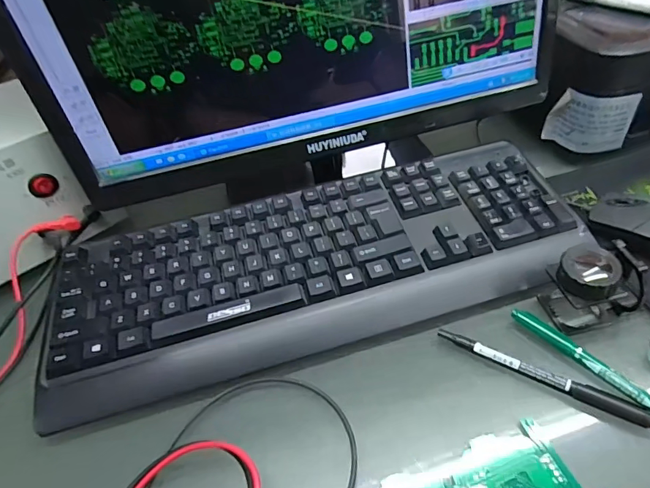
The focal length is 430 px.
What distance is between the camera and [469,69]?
15.52 inches

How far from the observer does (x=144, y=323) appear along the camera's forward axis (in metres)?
0.33

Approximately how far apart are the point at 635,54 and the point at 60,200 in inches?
21.38

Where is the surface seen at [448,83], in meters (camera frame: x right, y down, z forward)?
(0.117, -0.150, 0.399)

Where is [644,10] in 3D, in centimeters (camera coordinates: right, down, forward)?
(31.2, -22.7, 40.3)

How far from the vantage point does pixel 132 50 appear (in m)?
0.33

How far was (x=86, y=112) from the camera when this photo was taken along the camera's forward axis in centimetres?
35.0

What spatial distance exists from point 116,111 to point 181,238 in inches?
18.21

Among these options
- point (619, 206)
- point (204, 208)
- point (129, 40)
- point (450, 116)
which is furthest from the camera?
point (204, 208)

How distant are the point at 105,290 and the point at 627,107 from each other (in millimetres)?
505

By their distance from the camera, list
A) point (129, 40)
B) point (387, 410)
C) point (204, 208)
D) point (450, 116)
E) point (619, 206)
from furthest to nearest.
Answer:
1. point (204, 208)
2. point (450, 116)
3. point (619, 206)
4. point (129, 40)
5. point (387, 410)

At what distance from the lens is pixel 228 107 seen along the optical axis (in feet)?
2.58

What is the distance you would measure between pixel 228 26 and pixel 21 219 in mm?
248

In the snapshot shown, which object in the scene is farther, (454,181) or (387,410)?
(454,181)

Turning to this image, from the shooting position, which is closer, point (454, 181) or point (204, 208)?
point (454, 181)

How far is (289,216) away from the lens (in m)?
0.39

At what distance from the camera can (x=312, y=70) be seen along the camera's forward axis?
2.416 ft

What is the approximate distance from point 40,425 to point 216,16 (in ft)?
1.03

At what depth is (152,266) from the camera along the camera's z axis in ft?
1.20

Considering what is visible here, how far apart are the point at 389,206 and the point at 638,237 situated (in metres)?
0.20

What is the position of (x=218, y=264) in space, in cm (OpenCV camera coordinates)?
(-8.6, 1.7, 35.8)

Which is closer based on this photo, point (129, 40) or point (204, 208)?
point (129, 40)

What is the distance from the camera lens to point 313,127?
0.39m
